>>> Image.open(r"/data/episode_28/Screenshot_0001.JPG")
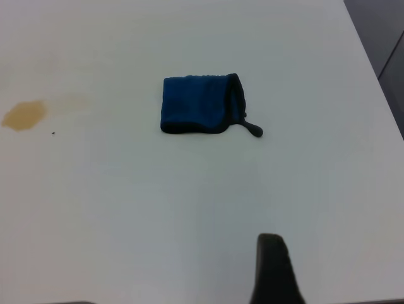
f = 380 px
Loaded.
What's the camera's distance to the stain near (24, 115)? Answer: 58.8 centimeters
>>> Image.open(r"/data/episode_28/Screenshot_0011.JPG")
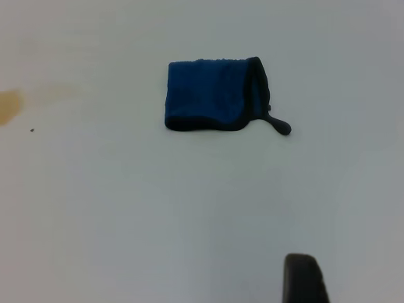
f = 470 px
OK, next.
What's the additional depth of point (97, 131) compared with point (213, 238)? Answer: 8.3 centimeters
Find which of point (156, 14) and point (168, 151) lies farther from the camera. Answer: point (156, 14)
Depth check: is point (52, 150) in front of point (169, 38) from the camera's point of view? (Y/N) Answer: Y
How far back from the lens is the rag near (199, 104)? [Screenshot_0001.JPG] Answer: 57.5 centimeters
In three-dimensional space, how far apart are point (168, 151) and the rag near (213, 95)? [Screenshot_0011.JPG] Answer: 9.1 centimeters
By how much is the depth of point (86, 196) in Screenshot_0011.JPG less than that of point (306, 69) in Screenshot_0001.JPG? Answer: 11.3 centimeters
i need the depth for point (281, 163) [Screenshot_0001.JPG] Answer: 53.4 centimeters
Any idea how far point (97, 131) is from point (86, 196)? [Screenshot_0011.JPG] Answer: 8.9 centimeters
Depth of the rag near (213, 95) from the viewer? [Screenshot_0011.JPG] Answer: 57.6 centimeters
